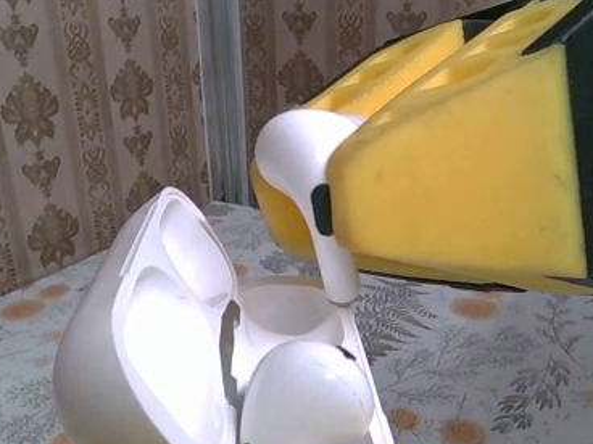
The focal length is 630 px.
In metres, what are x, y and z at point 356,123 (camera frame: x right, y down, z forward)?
(0.010, -0.017, 0.110)

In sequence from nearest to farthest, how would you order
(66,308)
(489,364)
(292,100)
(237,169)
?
(489,364)
(66,308)
(292,100)
(237,169)

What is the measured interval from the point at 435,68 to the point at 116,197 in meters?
0.69

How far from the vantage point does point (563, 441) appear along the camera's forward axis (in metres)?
0.39

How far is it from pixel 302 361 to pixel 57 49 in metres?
0.67

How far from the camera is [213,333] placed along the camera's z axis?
0.08 m

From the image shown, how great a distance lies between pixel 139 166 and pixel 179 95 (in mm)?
113

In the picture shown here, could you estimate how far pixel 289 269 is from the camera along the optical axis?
64.3 cm

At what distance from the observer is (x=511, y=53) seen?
9.7 cm

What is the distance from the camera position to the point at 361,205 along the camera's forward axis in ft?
0.29

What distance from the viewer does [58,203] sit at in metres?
0.69

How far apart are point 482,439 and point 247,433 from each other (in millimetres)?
363

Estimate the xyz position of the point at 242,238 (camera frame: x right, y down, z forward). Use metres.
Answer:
(-0.063, 0.020, 0.725)

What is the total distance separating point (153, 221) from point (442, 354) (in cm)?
43.0

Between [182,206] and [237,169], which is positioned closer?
[182,206]

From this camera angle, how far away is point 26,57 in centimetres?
62.9

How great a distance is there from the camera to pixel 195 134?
0.86m

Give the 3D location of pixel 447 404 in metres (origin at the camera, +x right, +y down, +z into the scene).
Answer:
(0.103, 0.126, 0.427)

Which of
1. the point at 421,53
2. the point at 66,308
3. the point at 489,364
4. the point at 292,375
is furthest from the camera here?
the point at 66,308

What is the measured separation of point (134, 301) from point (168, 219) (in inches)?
1.06

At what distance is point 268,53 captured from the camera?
0.83 m

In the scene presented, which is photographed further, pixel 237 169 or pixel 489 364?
pixel 237 169
